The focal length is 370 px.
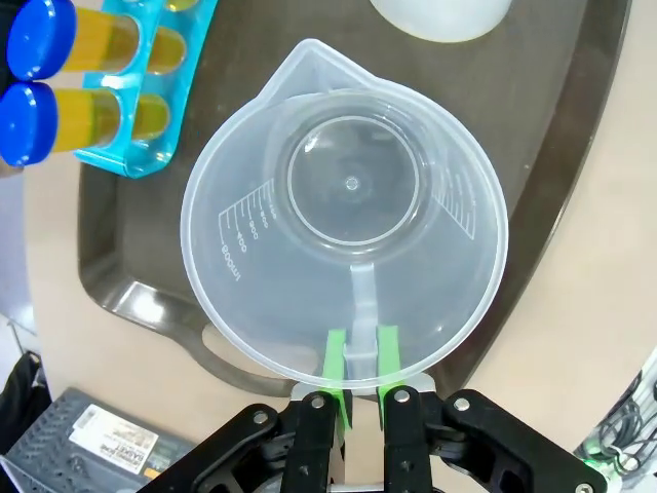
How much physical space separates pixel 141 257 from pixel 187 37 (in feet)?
0.507

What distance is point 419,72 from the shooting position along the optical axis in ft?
0.613

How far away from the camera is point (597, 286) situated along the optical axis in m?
0.236

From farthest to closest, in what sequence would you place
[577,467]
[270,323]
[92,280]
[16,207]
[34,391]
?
[34,391]
[16,207]
[92,280]
[270,323]
[577,467]

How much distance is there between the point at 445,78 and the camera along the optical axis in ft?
0.613

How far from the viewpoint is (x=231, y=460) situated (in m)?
0.085

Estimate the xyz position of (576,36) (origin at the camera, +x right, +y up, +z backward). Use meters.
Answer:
(0.150, 0.132, -0.165)

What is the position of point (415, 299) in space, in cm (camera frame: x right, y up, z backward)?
(3.3, -1.9, -14.4)

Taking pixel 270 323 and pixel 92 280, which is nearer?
pixel 270 323

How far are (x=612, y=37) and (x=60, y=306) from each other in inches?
18.44

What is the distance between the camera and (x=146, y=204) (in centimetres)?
23.0

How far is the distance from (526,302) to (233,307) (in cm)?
21.4

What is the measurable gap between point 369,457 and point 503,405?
0.136 meters

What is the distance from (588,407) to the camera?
28.9 cm

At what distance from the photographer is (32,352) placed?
1596mm

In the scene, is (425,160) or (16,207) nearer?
(425,160)

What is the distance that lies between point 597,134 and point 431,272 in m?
0.167

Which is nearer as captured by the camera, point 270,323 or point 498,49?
point 270,323

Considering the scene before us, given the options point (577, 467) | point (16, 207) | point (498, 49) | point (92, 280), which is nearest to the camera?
point (577, 467)

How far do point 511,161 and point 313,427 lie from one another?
0.615ft

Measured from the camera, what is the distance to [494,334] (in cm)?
22.0

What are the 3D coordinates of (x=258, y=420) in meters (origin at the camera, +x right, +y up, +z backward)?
(-0.021, -0.048, -0.097)

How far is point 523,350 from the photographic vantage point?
10.32 inches
